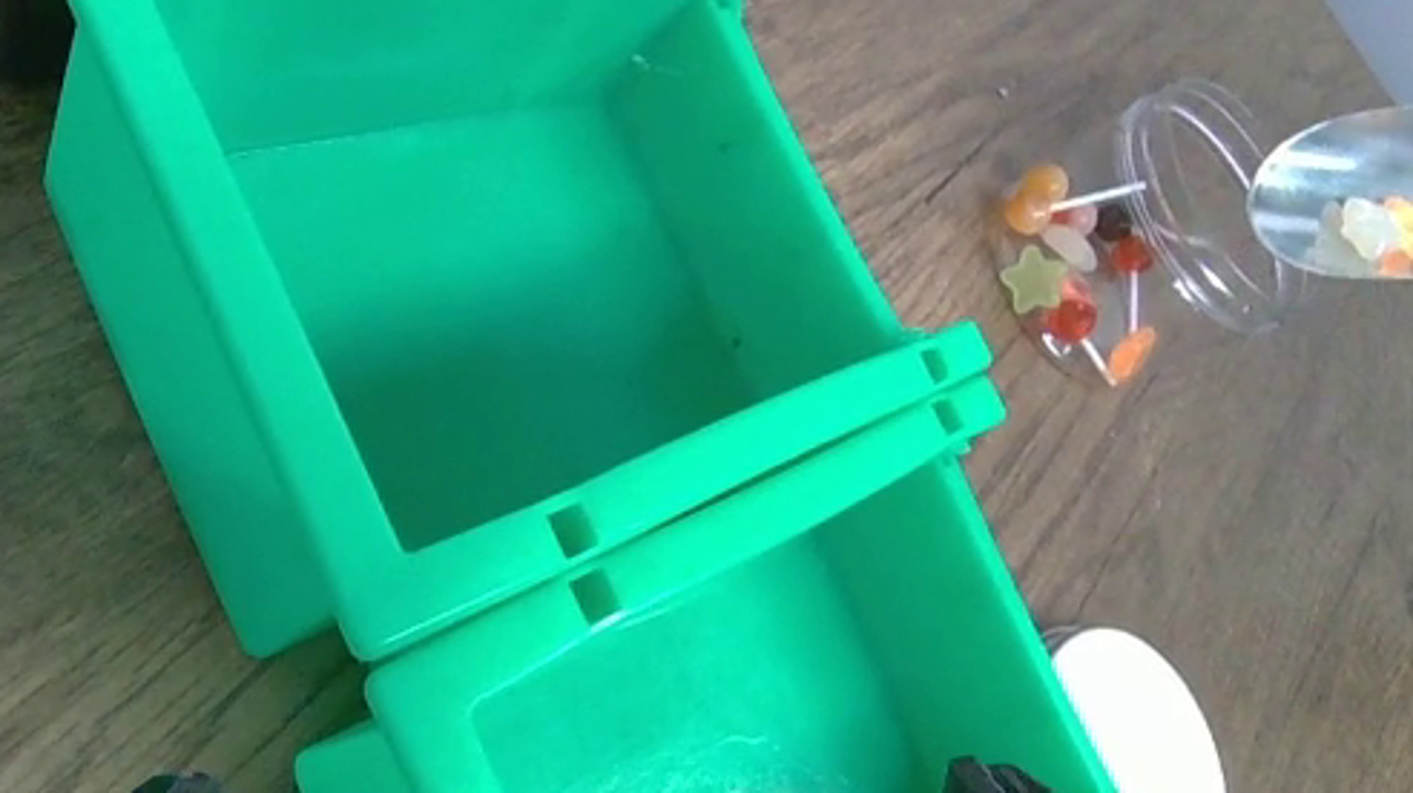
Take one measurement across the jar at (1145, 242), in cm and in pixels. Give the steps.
True size ≈ 9.2 cm
Endpoints: (1104, 131), (1186, 349)
Size in the image = √((1186 − 1104)² + (349 − 131)²) = 233 px
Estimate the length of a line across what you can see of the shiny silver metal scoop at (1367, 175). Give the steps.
True size ≈ 5.2 cm
Endpoints: (1367, 113), (1367, 277)
Size in the image = 277 − 113 = 164 px
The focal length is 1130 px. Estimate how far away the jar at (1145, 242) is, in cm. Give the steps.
Distance from the camera = focal length × true size / size in the image = 1130 × 9.2 / 233 = 44.6 cm
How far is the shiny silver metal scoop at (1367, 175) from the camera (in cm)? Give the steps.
Distance from the camera = focal length × true size / size in the image = 1130 × 5.2 / 164 = 35.8 cm
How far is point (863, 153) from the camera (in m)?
0.36
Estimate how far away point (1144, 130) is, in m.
0.45
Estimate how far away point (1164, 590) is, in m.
0.36
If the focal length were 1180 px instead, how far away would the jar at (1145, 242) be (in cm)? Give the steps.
Distance from the camera = focal length × true size / size in the image = 1180 × 9.2 / 233 = 46.6 cm
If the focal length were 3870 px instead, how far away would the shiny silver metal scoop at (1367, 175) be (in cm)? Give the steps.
Distance from the camera = focal length × true size / size in the image = 3870 × 5.2 / 164 = 122.7 cm
